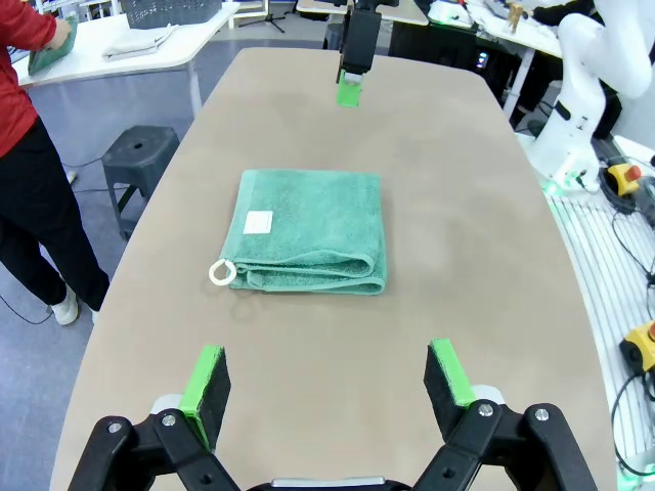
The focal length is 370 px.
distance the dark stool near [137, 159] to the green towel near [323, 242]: 1.110 metres
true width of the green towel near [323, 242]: 0.180 metres
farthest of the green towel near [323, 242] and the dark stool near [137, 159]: the dark stool
